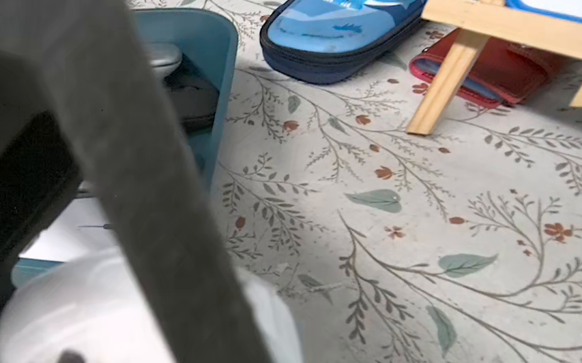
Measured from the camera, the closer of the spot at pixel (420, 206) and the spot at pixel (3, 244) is the spot at pixel (3, 244).
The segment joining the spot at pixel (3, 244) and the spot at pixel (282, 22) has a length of 0.371 metres.
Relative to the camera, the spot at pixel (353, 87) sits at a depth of 0.411 metres.
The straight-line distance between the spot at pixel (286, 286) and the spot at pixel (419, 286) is 0.071 metres.
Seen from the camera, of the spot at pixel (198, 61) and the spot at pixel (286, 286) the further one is the spot at pixel (198, 61).
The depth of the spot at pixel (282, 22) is 0.424 metres.
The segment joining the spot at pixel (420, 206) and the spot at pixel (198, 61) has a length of 0.194 metres.
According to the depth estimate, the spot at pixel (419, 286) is 0.282 metres from the camera.
